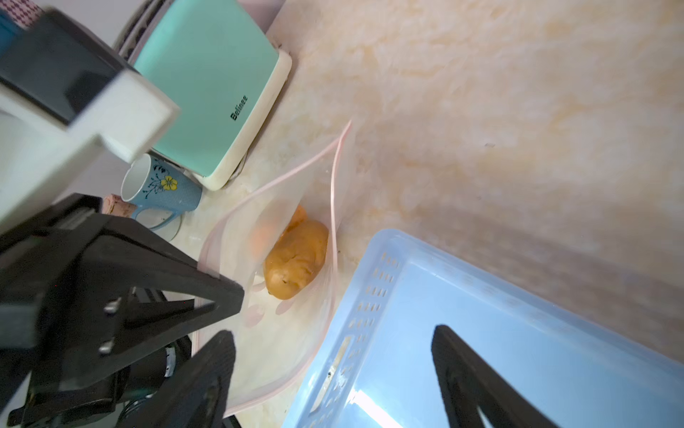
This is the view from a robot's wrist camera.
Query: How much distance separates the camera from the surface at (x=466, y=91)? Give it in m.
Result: 0.294 m
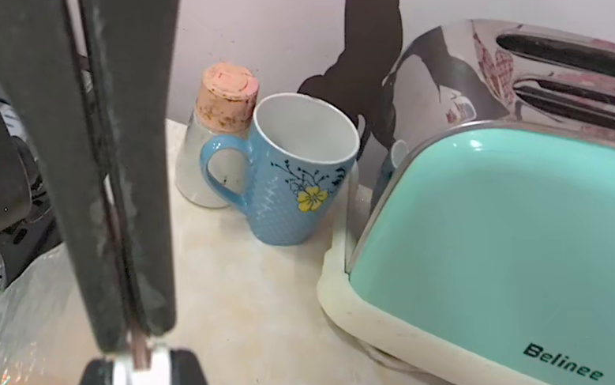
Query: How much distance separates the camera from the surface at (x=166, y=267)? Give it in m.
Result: 0.086 m
